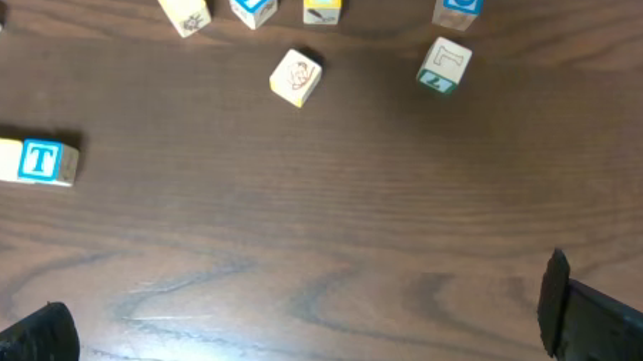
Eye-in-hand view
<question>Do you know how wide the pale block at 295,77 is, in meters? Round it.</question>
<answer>Close to 0.03 m.</answer>
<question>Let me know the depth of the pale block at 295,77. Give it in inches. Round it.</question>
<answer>Somewhere near 14 in.</answer>
